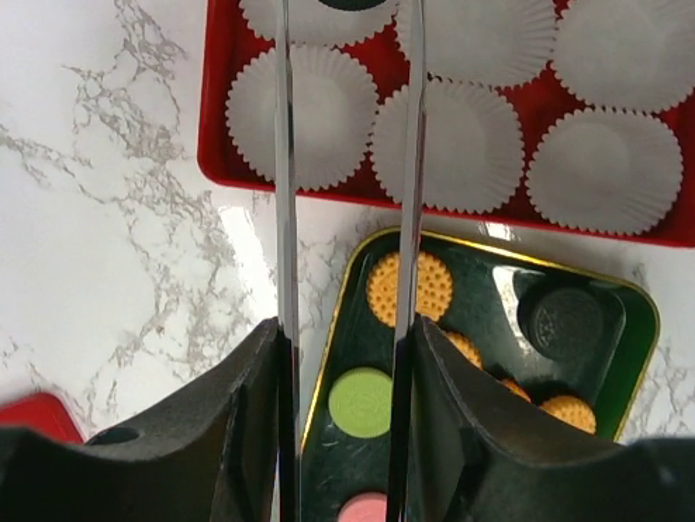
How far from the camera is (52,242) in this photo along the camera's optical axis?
1.061 feet

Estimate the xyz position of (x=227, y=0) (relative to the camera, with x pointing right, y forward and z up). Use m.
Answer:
(-0.056, 0.255, 0.121)

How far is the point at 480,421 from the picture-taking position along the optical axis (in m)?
0.080

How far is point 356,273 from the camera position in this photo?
31.6 centimetres

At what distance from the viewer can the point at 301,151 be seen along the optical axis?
291 millimetres

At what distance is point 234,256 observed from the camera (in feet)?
1.065

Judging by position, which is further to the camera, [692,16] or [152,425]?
[692,16]

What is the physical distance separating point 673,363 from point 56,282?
37.9 cm

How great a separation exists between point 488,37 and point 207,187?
0.171 m

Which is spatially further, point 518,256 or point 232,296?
point 232,296

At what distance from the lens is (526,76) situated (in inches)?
10.68

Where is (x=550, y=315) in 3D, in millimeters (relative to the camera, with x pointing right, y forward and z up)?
(116, 313, -31)

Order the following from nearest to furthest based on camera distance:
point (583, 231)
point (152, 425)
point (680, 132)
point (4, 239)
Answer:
point (152, 425) < point (583, 231) < point (680, 132) < point (4, 239)

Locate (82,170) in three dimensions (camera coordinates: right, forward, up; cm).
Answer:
(-15.1, 31.4, 5.1)

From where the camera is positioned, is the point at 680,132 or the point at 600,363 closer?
the point at 680,132

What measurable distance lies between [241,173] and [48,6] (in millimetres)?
142

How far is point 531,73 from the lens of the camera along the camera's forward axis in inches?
10.66

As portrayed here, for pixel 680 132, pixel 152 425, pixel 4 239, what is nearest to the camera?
pixel 152 425

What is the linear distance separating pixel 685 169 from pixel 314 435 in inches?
10.18

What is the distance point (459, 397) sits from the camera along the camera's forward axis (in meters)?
0.091

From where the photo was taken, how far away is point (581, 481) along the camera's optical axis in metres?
0.043

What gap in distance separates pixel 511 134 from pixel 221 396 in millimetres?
232

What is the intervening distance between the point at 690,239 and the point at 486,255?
0.102 metres
